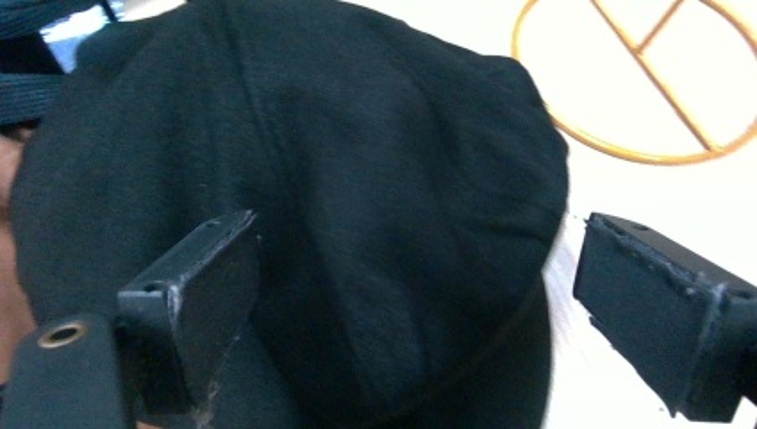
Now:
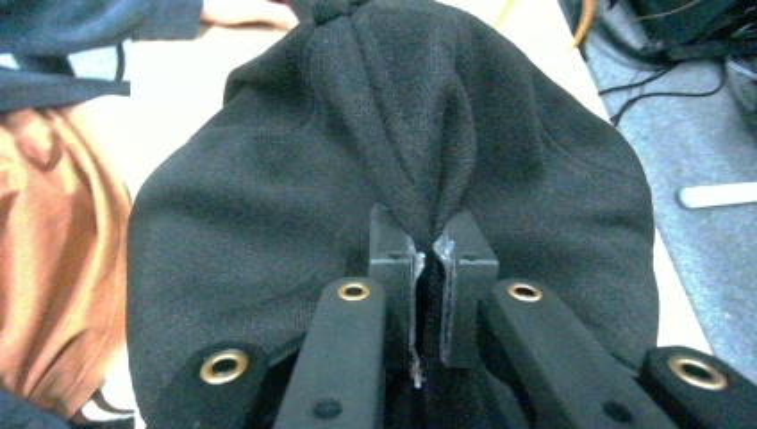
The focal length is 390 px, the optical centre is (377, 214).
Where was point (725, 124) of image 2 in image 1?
out of view
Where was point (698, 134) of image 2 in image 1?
out of view
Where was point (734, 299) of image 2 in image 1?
out of view
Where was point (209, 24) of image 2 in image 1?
out of view
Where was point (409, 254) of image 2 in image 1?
moved
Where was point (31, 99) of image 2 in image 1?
out of view
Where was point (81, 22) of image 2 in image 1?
out of view
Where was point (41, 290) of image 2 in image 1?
out of view
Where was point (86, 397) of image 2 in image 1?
out of view
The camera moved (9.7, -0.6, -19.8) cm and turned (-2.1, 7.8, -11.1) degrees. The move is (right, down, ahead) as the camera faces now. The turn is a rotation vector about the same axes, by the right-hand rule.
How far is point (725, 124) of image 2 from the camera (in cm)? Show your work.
Same point in image 1: out of view, so can't triangulate
Depth by eye ≈ 153.8 cm
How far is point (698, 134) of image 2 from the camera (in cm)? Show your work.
Same point in image 1: out of view, so can't triangulate
Depth by eye ≈ 149.3 cm
